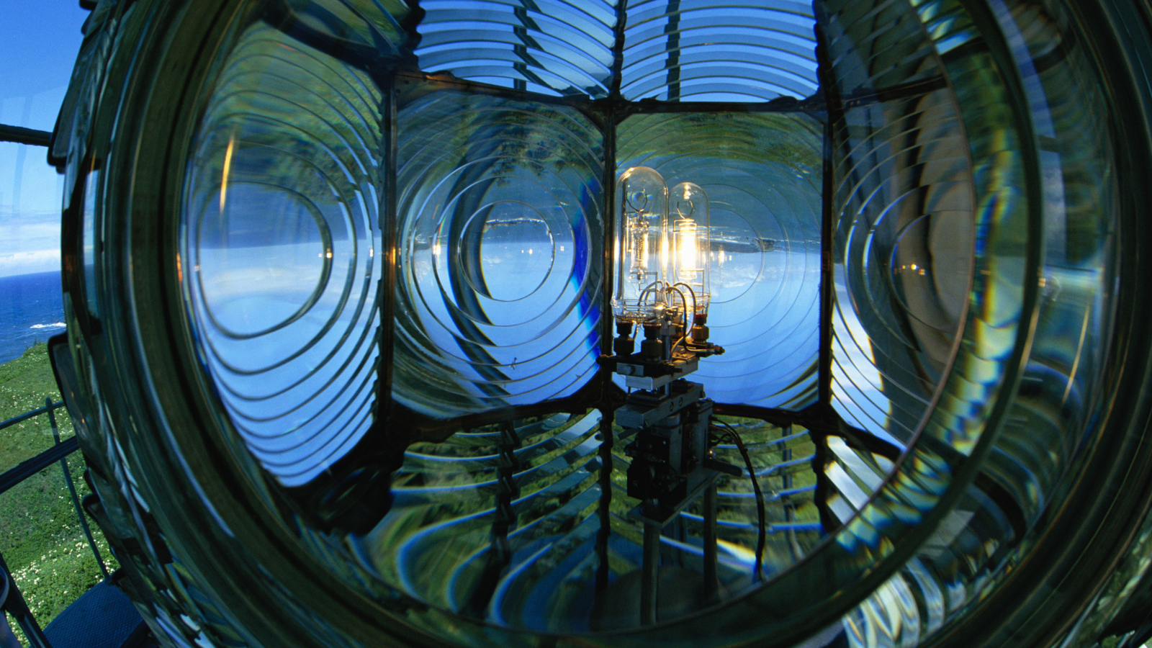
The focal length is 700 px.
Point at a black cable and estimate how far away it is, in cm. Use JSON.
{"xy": [758, 498], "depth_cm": 83.6}
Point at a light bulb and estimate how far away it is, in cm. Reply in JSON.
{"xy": [641, 245], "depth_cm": 96.7}
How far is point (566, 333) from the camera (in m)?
0.963
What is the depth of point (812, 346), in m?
0.968
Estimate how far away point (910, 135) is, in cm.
80.0
